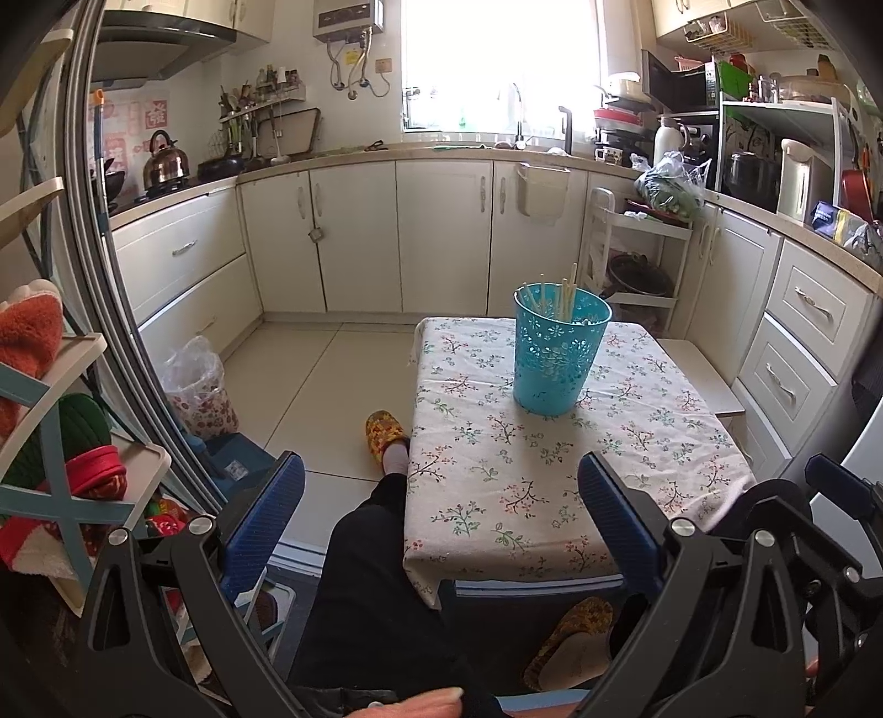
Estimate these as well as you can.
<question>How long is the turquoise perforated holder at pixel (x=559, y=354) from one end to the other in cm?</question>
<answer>19.0 cm</answer>
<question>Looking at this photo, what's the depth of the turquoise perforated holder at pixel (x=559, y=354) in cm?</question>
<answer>40.5 cm</answer>
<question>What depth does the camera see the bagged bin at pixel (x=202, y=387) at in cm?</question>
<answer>81.6 cm</answer>
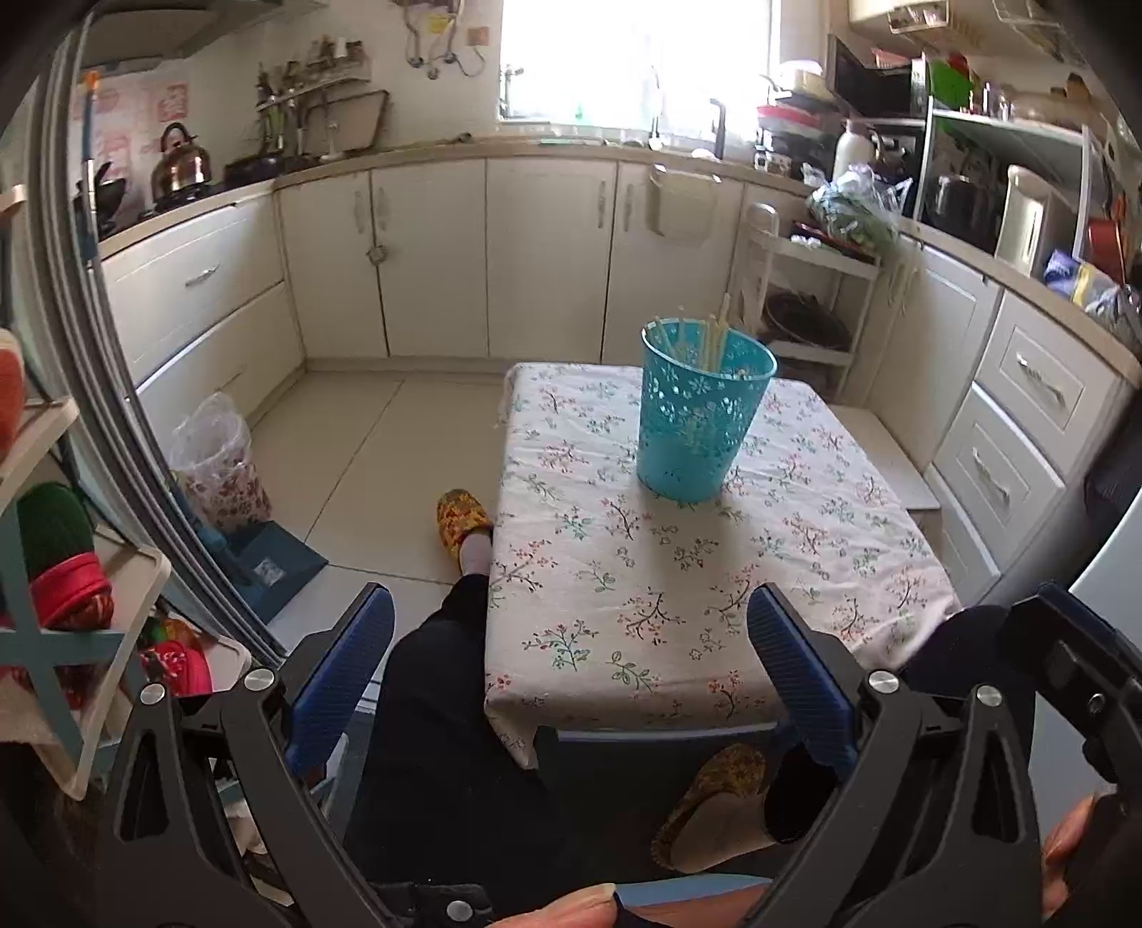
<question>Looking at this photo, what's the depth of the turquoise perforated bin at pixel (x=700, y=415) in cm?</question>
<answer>37.9 cm</answer>
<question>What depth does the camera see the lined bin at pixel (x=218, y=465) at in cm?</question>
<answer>73.0 cm</answer>
